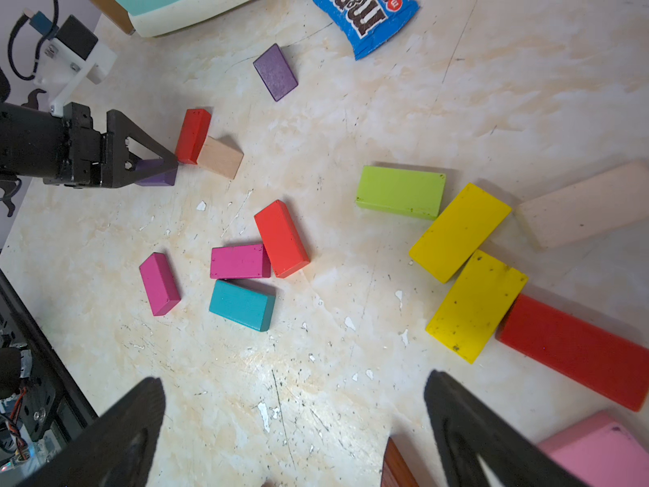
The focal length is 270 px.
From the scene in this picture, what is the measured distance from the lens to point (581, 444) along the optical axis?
0.530ft

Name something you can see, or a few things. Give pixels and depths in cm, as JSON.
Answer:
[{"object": "central magenta block", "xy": [239, 261], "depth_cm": 25.0}, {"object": "long red block", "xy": [579, 350], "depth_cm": 16.8}, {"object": "speckled yellow block", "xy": [476, 306], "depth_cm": 18.5}, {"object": "tan block", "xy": [220, 157], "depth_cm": 27.6}, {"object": "on-edge red block", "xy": [192, 134], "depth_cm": 29.8}, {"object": "lone magenta block", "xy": [159, 283], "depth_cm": 27.9}]

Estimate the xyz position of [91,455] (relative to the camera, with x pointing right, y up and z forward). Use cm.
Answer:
(-5.5, -4.6, 5.9)

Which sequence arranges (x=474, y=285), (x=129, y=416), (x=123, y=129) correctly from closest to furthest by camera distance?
1. (x=129, y=416)
2. (x=474, y=285)
3. (x=123, y=129)

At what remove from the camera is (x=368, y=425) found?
207 mm

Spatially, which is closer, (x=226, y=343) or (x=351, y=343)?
(x=351, y=343)

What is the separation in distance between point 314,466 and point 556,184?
9.88 inches

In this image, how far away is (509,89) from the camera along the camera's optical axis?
213 millimetres

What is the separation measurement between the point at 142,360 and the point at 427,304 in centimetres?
30.0

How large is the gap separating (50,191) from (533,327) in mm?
655

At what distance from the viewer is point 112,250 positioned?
13.22 inches

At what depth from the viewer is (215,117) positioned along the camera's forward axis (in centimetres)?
31.0

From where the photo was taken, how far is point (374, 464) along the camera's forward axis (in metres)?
0.202

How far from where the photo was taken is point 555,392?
180 mm

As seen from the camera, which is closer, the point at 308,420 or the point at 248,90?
the point at 308,420

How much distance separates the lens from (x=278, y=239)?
0.240m

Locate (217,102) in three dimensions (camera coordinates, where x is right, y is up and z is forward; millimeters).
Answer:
(-131, 159, 313)

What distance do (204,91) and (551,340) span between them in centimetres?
39.3
